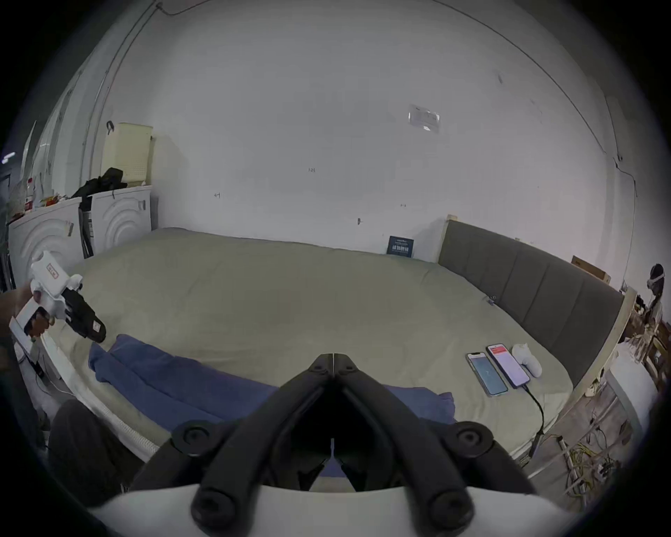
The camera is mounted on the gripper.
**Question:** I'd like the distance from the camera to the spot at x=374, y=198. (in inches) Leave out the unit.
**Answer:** 46.1

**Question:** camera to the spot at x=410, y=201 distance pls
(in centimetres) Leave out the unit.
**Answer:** 117.8

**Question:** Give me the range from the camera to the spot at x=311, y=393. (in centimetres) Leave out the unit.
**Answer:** 7.2

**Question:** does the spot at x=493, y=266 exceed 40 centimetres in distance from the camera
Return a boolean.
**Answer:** true

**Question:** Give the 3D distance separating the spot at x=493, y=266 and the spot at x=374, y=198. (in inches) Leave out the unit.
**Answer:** 30.9

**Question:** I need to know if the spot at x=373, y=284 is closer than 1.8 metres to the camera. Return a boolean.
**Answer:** true

